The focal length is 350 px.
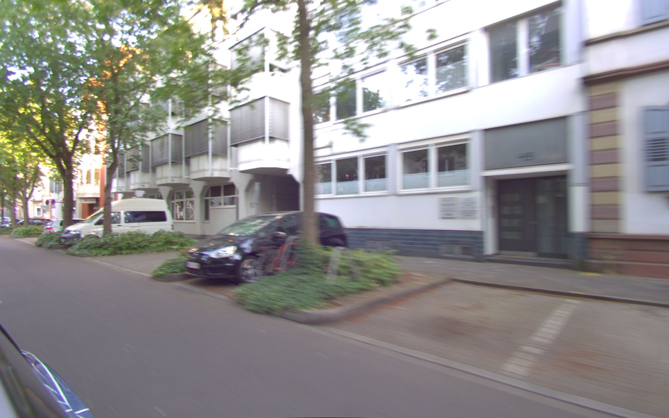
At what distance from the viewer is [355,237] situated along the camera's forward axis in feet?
41.8

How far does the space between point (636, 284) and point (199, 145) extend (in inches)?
702

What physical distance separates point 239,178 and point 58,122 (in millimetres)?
8847

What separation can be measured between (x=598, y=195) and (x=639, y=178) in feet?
2.56

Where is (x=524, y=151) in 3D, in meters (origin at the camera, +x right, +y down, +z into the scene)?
(5.14, -1.46, 9.17)

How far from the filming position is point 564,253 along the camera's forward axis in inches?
370

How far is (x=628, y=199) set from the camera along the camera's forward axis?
7.68m

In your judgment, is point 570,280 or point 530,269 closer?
point 570,280

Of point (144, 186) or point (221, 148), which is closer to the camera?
point (221, 148)

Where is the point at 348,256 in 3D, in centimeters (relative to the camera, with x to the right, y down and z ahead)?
(35, 85, 618)

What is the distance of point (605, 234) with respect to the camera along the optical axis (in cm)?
783

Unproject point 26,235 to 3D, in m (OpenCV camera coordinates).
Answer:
(-24.37, 2.17, 27.96)

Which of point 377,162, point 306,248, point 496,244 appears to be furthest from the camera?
point 377,162

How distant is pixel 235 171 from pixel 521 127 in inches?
532

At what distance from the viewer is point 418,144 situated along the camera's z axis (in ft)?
36.7

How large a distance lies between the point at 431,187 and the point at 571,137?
12.4 ft

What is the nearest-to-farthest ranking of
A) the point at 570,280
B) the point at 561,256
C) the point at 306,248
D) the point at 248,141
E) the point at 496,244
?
the point at 306,248
the point at 570,280
the point at 561,256
the point at 496,244
the point at 248,141

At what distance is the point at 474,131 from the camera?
9.95 m

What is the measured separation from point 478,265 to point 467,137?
3601 millimetres

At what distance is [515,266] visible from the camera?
29.9 ft

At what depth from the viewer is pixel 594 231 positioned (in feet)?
26.4

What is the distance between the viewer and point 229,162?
18.5m

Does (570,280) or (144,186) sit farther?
(144,186)
